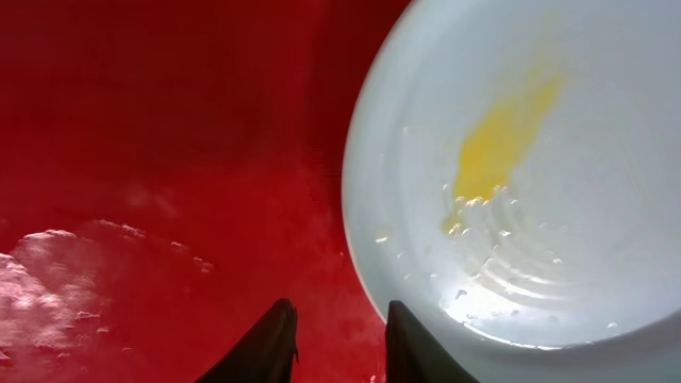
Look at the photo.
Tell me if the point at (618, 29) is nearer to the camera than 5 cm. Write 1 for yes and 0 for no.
0
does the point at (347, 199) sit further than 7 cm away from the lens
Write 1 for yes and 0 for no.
1
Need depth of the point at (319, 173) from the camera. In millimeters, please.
Roughly 146 mm from the viewpoint.
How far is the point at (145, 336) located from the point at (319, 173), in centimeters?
Approximately 11.1 cm.
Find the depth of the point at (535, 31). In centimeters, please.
I'd estimate 11.9 cm.
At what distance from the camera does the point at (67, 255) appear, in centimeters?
The depth is 15.3 cm.
